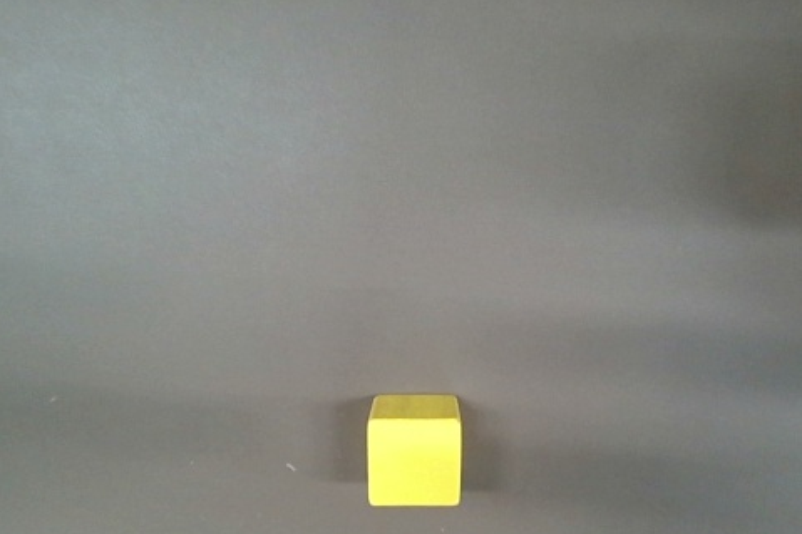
narrower than 10 centimeters, the yellow block at (416, 429)? (Y/N)

Y

